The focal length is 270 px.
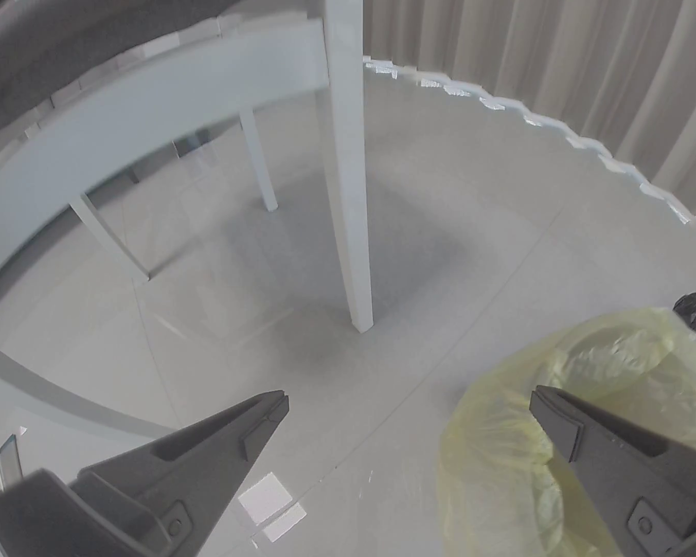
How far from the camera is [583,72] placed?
23.17 inches

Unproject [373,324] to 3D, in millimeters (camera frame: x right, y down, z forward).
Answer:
(39, 73, 419)

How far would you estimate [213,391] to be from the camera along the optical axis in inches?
15.64

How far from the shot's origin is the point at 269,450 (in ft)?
1.125

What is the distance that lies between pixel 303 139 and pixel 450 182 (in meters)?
0.506

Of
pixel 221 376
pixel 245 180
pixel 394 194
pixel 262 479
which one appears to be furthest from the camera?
pixel 245 180

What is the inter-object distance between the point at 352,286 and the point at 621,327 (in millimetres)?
277

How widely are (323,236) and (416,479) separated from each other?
45.6cm

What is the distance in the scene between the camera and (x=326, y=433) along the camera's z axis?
13.70 inches

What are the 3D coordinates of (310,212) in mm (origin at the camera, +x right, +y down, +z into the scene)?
(-87, -149, 603)

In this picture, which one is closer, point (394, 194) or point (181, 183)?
point (394, 194)

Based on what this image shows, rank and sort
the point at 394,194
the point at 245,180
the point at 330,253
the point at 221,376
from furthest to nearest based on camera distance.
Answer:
the point at 245,180 > the point at 394,194 > the point at 330,253 > the point at 221,376

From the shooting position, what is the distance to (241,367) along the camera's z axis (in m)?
0.415

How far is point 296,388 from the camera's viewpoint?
0.389 metres

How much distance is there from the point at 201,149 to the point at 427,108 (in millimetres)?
894

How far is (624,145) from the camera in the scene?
1.912ft

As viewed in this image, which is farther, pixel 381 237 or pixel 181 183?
pixel 181 183

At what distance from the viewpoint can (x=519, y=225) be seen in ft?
1.717

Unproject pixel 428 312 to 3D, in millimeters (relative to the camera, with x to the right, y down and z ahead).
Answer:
(134, 59, 432)

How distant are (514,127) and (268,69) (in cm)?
110.0

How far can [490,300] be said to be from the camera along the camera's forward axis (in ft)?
1.409

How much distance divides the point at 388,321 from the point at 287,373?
0.179 meters
